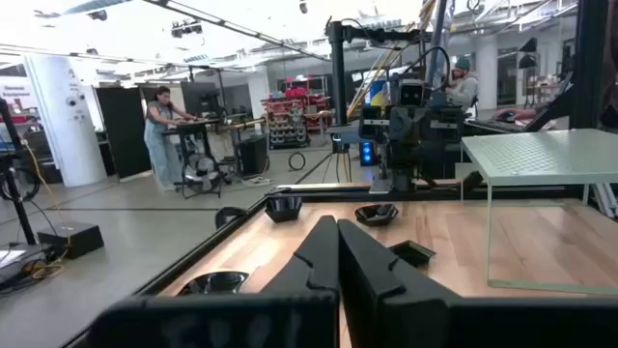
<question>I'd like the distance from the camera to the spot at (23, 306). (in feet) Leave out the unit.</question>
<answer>6.9</answer>
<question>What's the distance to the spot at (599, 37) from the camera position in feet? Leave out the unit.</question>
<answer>2.0</answer>
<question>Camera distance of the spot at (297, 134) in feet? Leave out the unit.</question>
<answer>16.7</answer>
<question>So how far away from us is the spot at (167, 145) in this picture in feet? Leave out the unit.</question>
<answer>14.8</answer>
